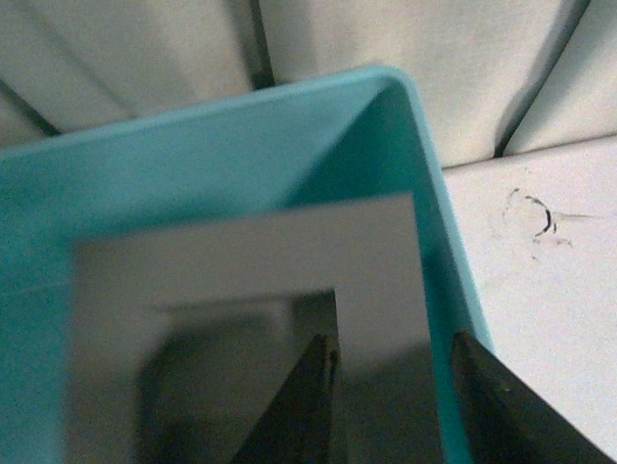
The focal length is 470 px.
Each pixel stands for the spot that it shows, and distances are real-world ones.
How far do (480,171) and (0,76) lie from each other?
221 mm

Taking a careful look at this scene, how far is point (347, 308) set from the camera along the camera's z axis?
0.102 m

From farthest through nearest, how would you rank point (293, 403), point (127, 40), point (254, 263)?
point (127, 40) → point (254, 263) → point (293, 403)

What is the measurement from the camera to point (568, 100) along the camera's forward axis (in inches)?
8.09

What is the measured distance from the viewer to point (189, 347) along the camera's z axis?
10.7 centimetres

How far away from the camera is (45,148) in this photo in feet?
0.567

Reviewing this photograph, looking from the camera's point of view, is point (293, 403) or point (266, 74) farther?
point (266, 74)

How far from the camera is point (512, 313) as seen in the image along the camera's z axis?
22.5 cm

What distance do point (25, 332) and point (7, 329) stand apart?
0.037ft

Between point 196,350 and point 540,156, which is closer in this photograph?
point 196,350

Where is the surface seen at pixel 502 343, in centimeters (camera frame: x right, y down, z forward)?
(9.4, 5.4, 22.0)

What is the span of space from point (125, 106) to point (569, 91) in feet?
0.600

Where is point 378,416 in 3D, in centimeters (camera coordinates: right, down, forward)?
(1.4, 3.7, 9.2)

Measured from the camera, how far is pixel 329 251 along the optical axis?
4.23 inches

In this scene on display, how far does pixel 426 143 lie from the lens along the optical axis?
0.146 m

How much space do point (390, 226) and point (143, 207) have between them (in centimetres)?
13.6

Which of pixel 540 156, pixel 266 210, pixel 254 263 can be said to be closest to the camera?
pixel 254 263

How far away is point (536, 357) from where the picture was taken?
0.706ft

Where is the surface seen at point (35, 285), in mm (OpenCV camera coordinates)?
(-153, 30, 267)

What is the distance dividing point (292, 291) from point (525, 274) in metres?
0.171

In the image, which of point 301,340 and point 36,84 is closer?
point 301,340

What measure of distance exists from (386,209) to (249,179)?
0.333 ft

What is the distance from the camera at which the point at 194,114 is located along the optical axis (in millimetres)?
165
